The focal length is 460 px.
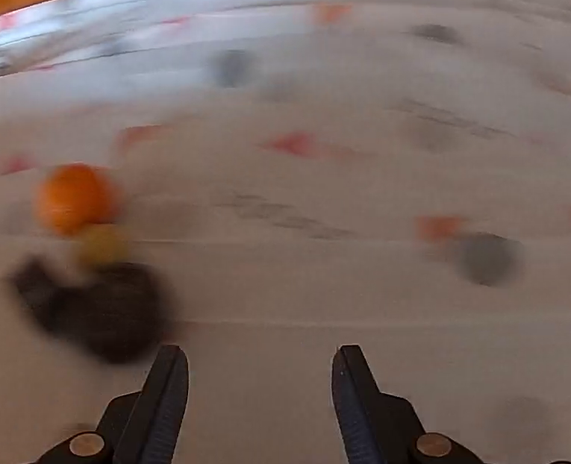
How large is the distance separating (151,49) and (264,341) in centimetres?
22.9

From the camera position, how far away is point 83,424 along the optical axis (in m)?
0.159

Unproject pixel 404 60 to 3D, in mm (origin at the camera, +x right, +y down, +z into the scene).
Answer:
(77, -110, 274)

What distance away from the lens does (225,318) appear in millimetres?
187

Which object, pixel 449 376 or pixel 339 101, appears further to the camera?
pixel 339 101

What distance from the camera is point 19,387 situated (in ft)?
0.558

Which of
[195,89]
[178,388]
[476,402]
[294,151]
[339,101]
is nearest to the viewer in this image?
[178,388]

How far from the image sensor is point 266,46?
0.291m

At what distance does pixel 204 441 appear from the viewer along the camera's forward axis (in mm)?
154

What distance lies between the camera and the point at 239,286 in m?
0.197

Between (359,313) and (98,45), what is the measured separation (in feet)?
0.895

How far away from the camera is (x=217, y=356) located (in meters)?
0.176

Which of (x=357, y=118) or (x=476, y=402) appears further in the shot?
(x=357, y=118)

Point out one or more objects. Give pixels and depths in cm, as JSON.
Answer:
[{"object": "little yellow fruit", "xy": [103, 245], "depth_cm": 19.6}, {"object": "small orange", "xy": [75, 198], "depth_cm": 20.4}]

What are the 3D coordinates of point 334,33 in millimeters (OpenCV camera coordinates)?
(33, -130, 282)

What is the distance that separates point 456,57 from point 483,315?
173 millimetres

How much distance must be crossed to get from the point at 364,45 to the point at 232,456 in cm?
25.0

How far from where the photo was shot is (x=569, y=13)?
310 mm
